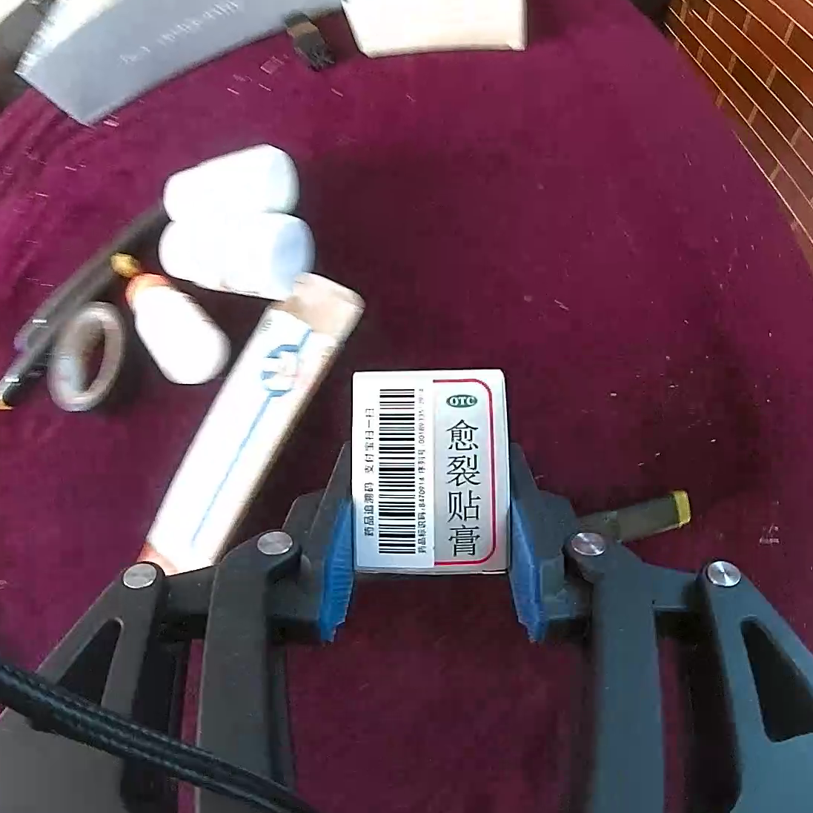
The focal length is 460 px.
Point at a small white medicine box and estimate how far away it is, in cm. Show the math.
Position in the image: (429, 472)
Edges: (352, 474), (509, 471)
Apparent size = sqrt((509 - 352)**2 + (474 - 471)**2) = 157 px
True size ~ 3.4 cm
Distance = focal length * true size / apparent size = 460 * 3.4 / 157 = 10.0 cm
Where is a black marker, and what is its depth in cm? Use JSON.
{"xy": [637, 512], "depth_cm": 12.9}
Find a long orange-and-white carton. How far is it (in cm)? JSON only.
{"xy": [250, 427], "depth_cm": 15.3}
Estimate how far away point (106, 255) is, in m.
0.21
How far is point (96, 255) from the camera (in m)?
0.21
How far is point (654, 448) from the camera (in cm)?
14.4
